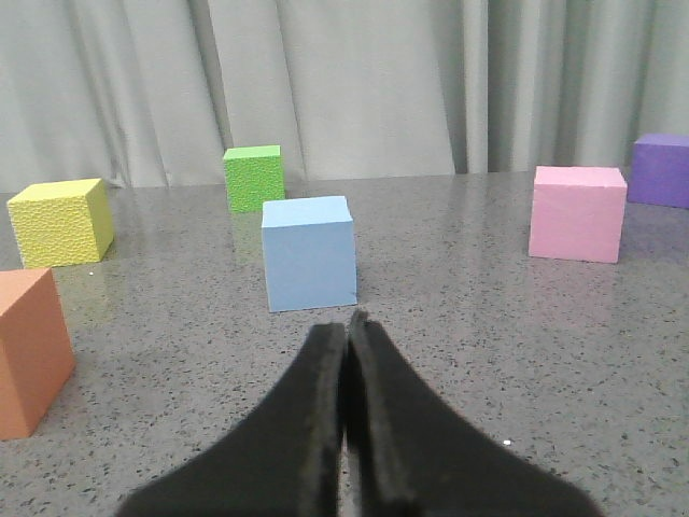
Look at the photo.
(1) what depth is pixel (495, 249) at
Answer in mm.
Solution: 437 millimetres
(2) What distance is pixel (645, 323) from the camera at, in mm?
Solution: 315 millimetres
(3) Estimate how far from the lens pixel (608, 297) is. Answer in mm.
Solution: 348 millimetres
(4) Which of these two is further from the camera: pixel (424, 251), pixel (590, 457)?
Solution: pixel (424, 251)
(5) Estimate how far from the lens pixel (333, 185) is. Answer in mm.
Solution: 666 millimetres
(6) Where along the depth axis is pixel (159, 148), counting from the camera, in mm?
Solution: 692 millimetres
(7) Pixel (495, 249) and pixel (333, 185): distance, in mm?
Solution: 278 millimetres
